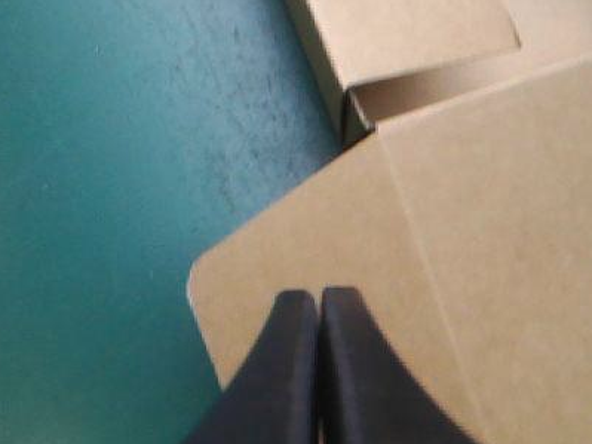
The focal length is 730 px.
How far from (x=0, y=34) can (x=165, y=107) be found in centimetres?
10.4

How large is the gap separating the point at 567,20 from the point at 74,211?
0.292 m

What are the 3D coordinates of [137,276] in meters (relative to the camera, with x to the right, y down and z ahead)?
(-0.083, 0.028, 0.391)

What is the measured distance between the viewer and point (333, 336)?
0.329 ft

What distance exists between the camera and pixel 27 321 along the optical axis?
38.8 cm

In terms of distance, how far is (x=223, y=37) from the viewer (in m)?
0.411

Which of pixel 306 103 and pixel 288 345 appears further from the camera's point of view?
pixel 306 103

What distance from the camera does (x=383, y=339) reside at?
9.9cm

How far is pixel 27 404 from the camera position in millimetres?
382

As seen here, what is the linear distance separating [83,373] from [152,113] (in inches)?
5.51

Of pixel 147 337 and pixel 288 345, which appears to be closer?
pixel 288 345

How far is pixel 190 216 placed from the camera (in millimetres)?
395

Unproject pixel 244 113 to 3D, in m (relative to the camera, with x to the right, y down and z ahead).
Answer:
(-0.029, -0.060, 0.403)

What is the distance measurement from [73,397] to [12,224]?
0.095m

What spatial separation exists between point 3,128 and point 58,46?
2.15 inches

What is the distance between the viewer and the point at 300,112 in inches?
15.86

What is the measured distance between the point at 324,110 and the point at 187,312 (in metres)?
0.131

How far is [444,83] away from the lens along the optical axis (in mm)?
400

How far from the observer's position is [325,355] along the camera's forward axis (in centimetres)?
9.9

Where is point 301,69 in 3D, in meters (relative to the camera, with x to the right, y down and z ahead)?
(0.003, -0.086, 0.407)

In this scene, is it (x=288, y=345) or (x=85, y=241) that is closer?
(x=288, y=345)
